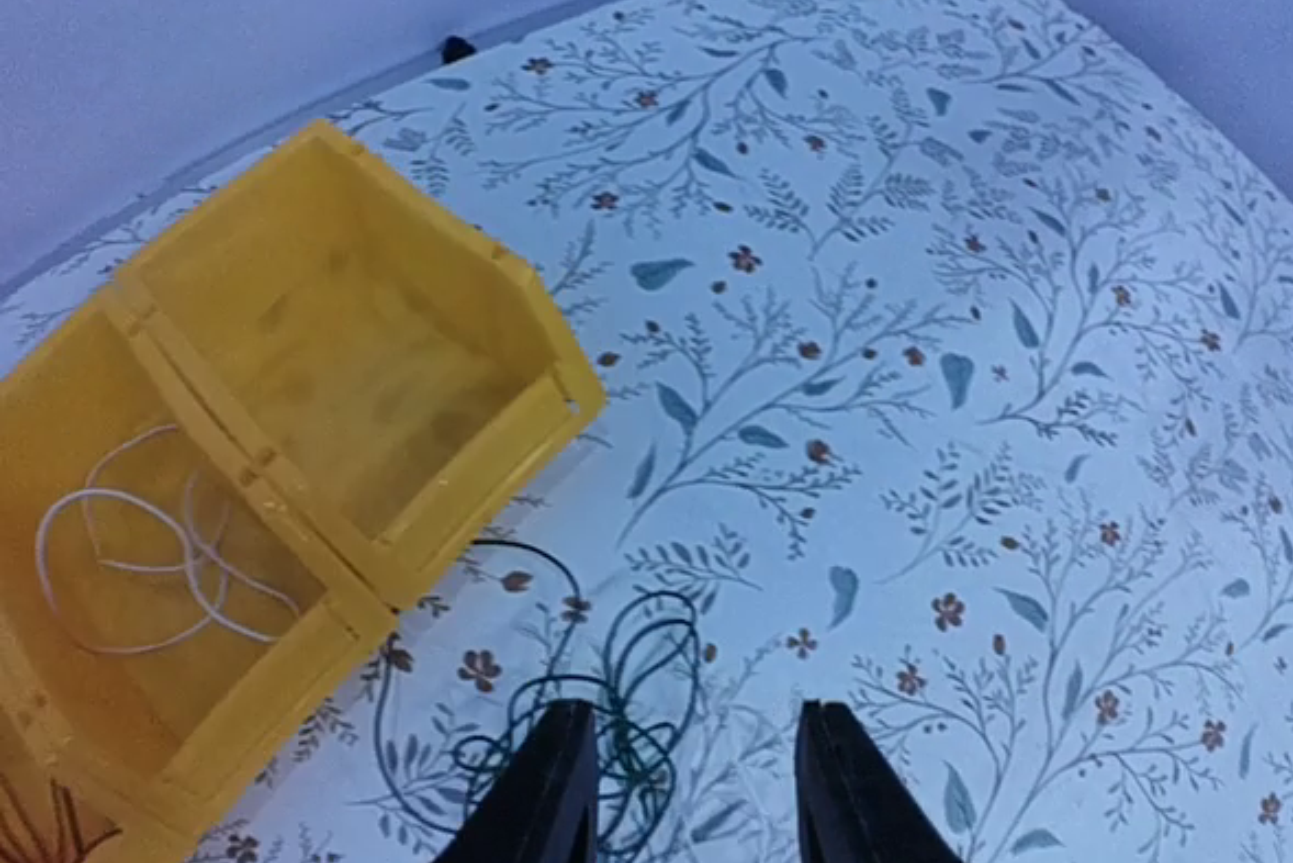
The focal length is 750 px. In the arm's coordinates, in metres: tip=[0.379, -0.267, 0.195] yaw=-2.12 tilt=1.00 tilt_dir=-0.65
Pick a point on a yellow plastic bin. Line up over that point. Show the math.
Yellow plastic bin: at (398, 370)
Going straight down, the gripper lands at: (621, 751)
Gap right in the picture ≈ -0.108 m
Gap up in the picture ≈ 0.158 m
Picture right, in the arm's axes = (cos(yaw), sin(yaw)) = (cos(-2.12), sin(-2.12)) = (-0.522, -0.853)
Picture up, in the arm's axes = (-sin(yaw), cos(yaw)) = (0.853, -0.522)
Move = gap right * picture right + gap up * picture up = -0.108 * (-0.522, -0.853) + 0.158 * (0.853, -0.522) = (0.191, 0.010) m
Target = tip + move = (0.379, -0.267) + (0.191, 0.010) = (0.570, -0.257) m
Distance to move = sqrt(0.191^2 + 0.010^2) = 0.191 m
Lined up before moving (within 0.02 m)? 0.191 >= 0.02, so no
